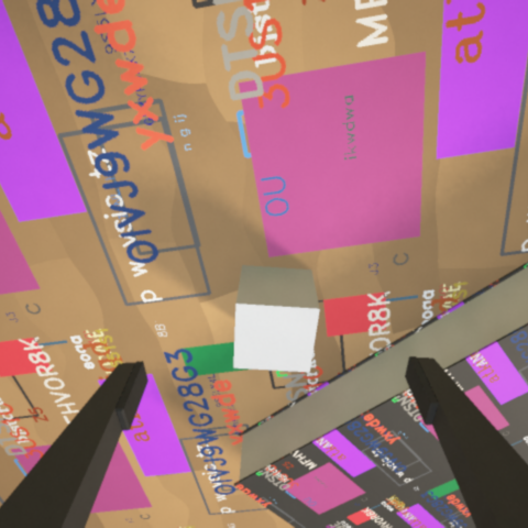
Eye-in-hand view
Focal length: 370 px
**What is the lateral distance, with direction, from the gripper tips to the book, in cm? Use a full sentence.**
Laterally, the book lies away from the gripper tips by 9.5 centimeters to the right.

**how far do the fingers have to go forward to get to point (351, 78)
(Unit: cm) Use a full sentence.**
Only counting the approach direction, point (351, 78) is forward of the fingertip plane by 5.7 centimeters.

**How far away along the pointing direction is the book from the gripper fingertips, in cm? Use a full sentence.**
The forward offset of the book from the gripper's fingertips along the gripper's pointing direction is 2.3 centimeters.

